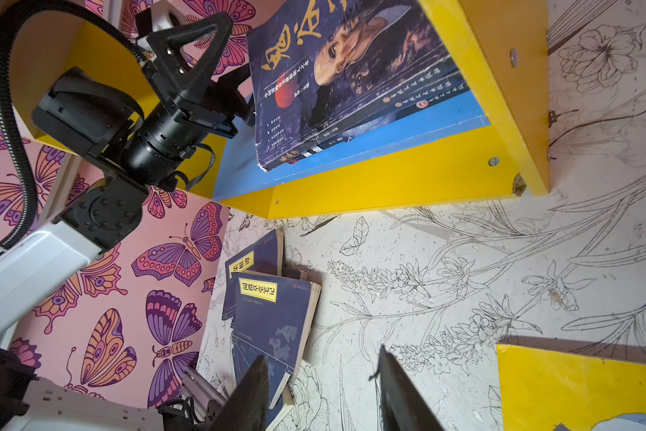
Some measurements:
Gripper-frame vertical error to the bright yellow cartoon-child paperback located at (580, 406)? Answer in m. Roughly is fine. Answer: The gripper should go 0.11 m down.
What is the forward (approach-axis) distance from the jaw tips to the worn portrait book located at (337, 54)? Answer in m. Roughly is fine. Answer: Around 0.18 m forward.
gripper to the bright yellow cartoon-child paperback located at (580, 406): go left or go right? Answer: Looks like right.
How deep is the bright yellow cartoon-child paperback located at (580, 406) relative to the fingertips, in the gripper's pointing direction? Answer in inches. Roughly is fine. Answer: 2 in.
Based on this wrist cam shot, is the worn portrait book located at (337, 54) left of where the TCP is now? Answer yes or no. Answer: No.
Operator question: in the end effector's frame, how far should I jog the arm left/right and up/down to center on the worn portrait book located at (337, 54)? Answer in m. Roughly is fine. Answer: The gripper should go 0.02 m right and 0.11 m up.
